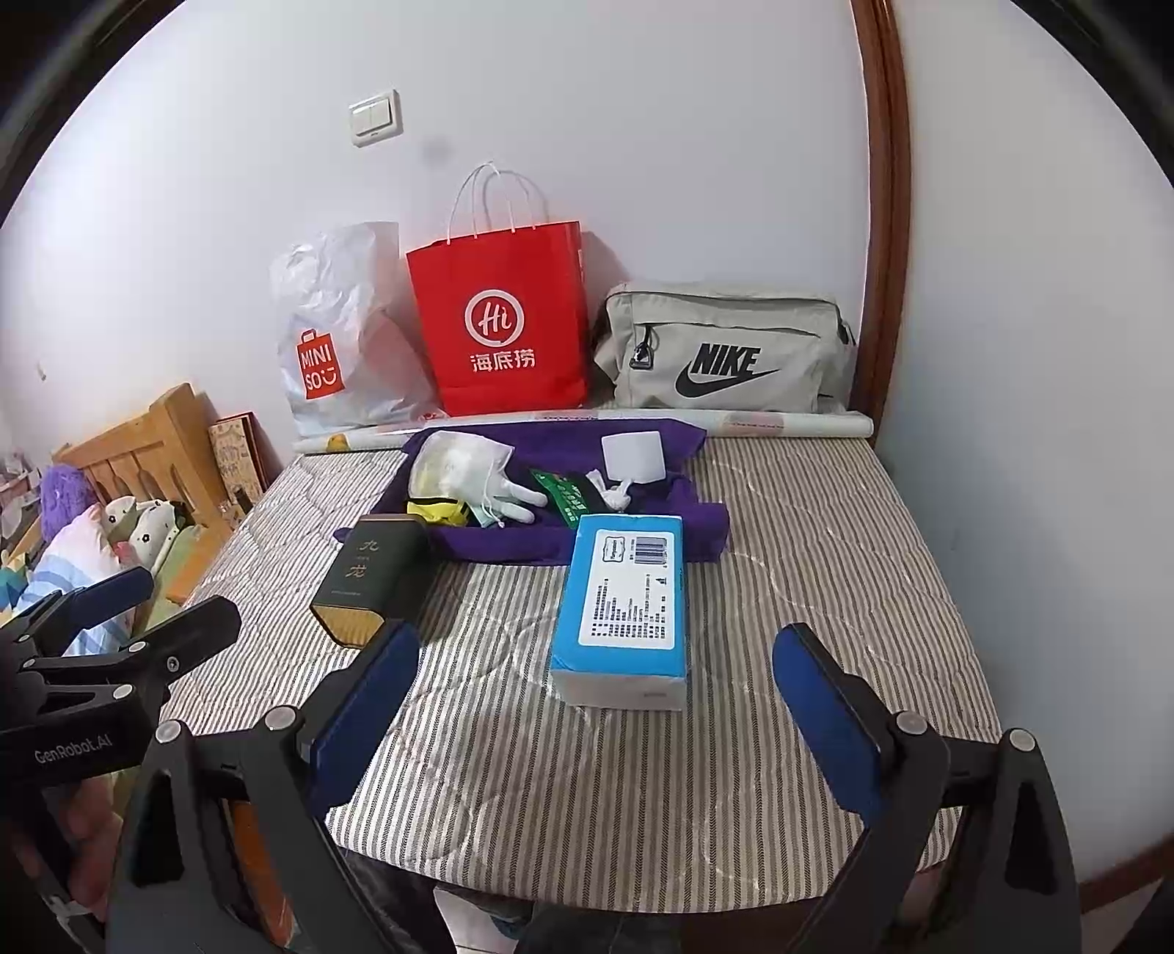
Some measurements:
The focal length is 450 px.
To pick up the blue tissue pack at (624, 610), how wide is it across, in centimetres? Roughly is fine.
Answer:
roughly 9cm
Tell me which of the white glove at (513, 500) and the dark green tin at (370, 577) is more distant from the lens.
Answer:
the white glove
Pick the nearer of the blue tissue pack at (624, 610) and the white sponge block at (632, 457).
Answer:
the blue tissue pack
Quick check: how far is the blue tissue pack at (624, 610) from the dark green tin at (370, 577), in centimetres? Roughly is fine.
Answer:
roughly 21cm
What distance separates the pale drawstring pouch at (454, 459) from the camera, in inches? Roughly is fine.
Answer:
roughly 18in
